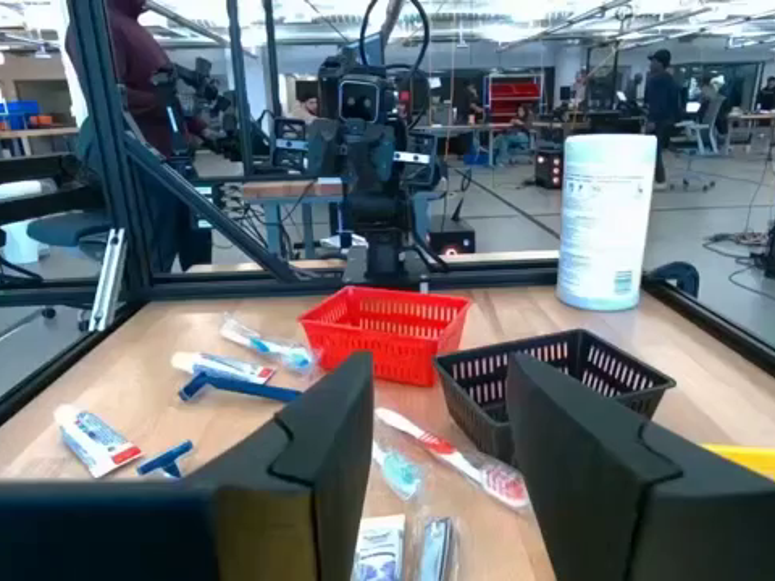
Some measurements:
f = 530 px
Along where the gripper points, the separation between its tips and the toothbrush at 501,481 is 19.4 cm.
Looking through the camera, the black basket at 577,352 is about 47.5 cm away.
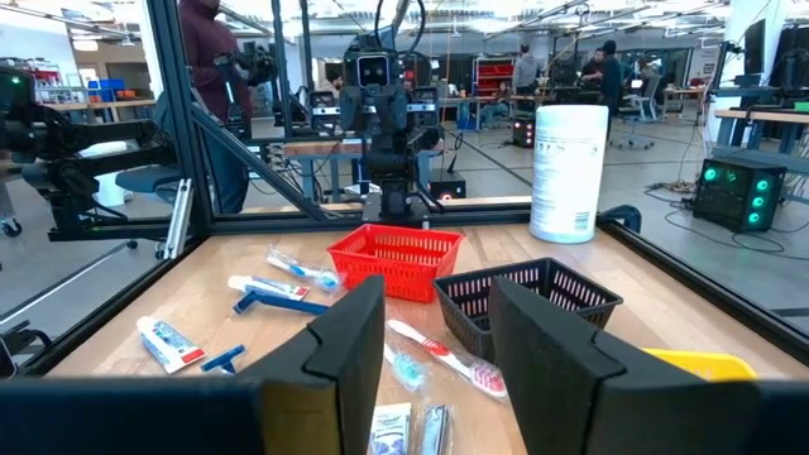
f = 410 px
Along where the gripper points, the separation between its tips and the black basket at 544,276 is 33.0 cm.
Looking through the camera, the toothbrush at 484,374 is about 35.7 cm away.
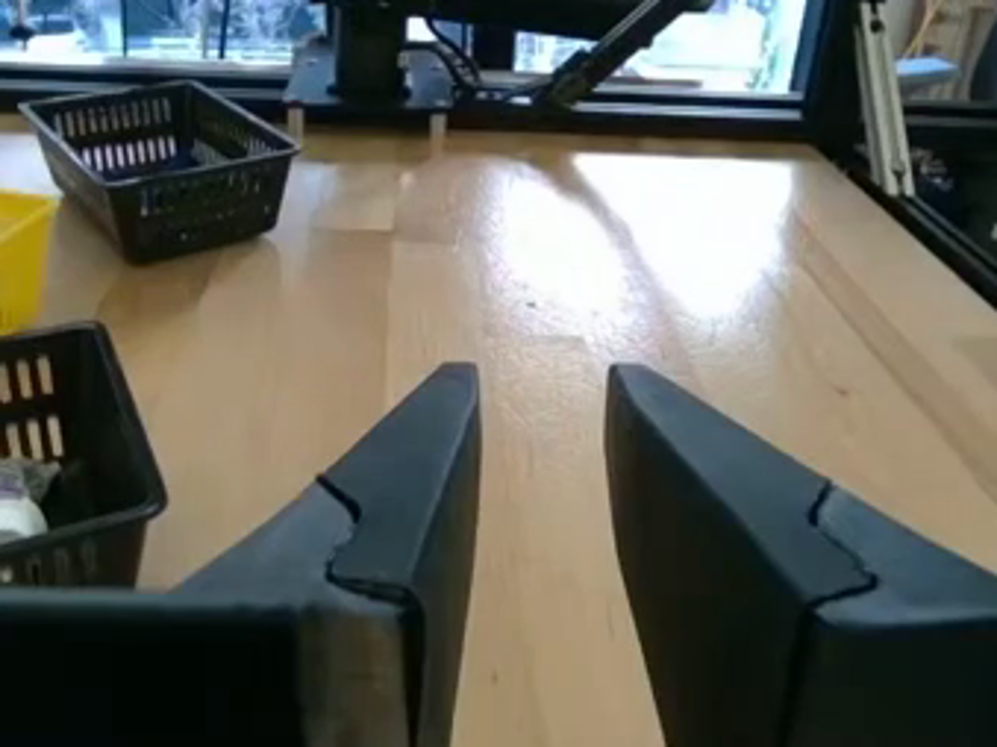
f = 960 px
Along where the gripper points, the separation between its tips and the black basket at 19,395 is 20.1 cm.
